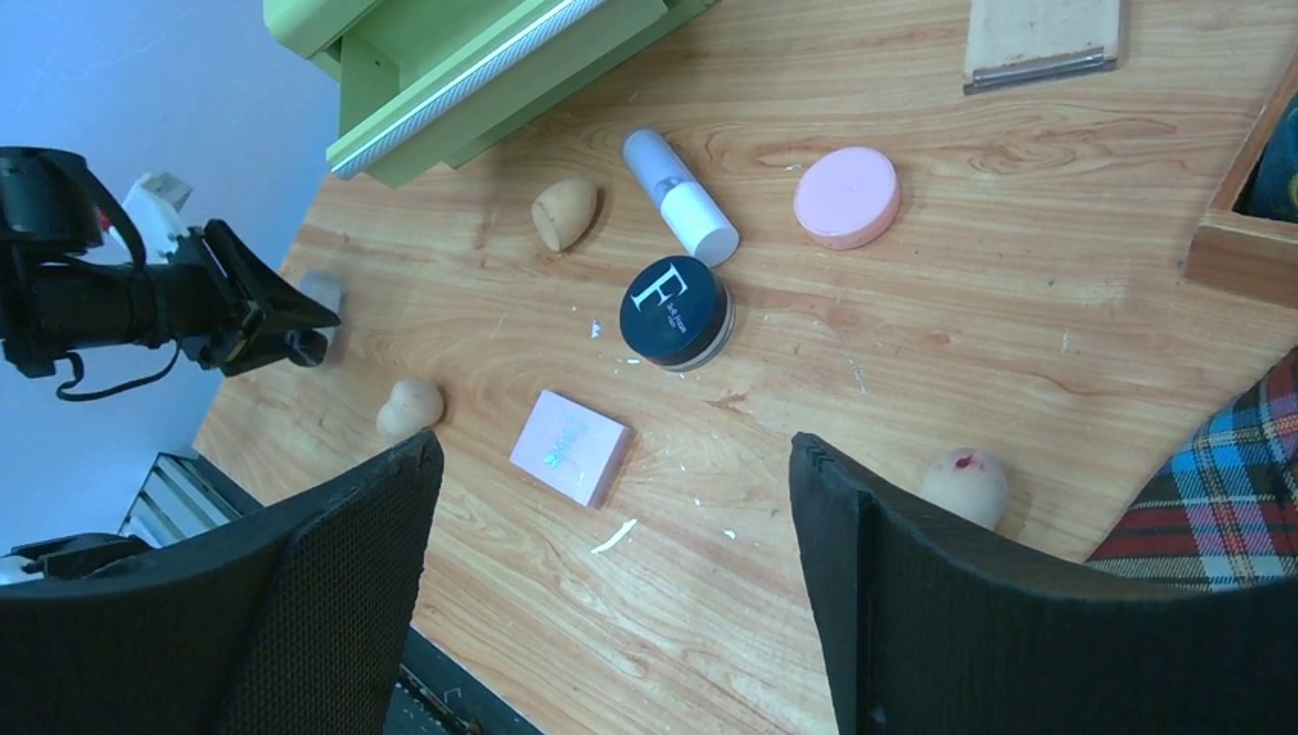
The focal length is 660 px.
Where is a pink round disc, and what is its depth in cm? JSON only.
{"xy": [850, 190], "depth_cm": 34.7}
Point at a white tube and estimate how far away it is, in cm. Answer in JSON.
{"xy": [695, 221], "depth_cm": 38.2}
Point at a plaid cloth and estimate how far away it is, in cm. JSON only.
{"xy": [1205, 532], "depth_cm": 22.5}
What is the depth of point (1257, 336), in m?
0.25
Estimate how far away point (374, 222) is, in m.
0.65
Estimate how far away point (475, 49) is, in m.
0.39
